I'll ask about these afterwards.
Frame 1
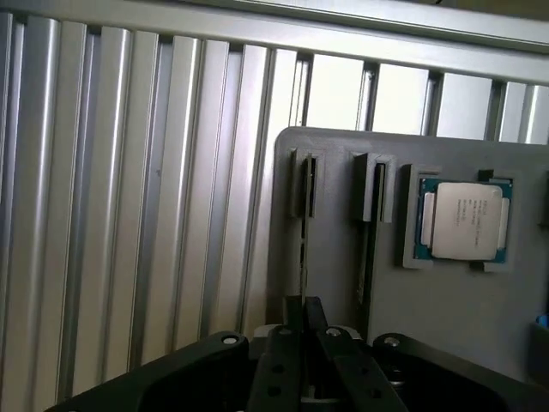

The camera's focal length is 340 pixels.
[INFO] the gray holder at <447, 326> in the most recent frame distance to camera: 0.198 metres.
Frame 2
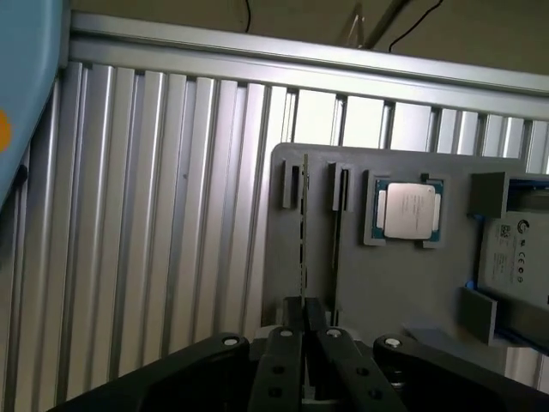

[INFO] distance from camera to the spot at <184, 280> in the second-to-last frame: 0.199 metres.
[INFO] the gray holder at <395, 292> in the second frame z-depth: 0.270 metres.
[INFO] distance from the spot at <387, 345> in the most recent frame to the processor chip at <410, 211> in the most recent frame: 0.173 metres.
